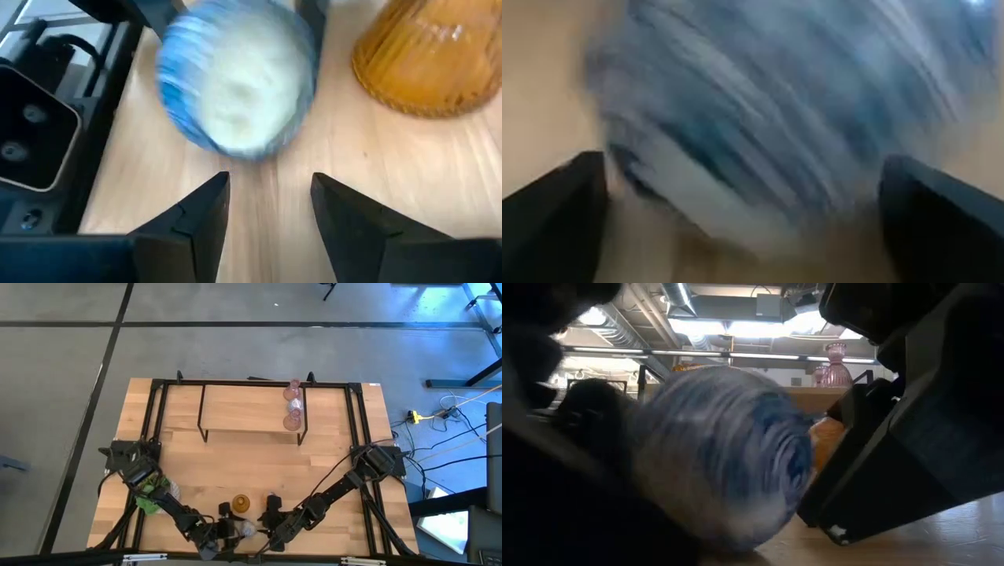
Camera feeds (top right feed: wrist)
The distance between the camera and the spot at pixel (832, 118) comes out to 9 centimeters.
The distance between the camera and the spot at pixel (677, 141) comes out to 9 centimeters.
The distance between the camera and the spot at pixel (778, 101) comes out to 8 centimeters.
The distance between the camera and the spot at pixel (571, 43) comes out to 13 centimeters.
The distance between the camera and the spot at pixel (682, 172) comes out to 9 centimeters.
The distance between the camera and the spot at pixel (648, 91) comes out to 9 centimeters.
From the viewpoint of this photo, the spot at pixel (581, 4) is 14 centimeters away.
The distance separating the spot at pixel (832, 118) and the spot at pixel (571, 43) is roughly 7 centimeters.
